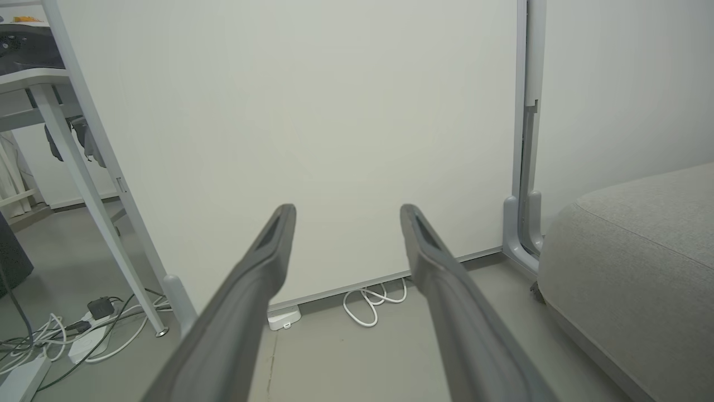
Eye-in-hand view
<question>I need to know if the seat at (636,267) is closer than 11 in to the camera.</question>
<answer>no</answer>
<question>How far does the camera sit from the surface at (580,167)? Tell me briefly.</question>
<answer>Looks like 32.1 in.</answer>
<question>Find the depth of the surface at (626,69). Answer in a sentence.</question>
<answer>Its depth is about 29.0 in.</answer>
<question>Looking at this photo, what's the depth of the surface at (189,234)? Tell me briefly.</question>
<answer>About 26.3 in.</answer>
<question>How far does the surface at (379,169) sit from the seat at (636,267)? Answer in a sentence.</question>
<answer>My estimate is 19.9 in.</answer>
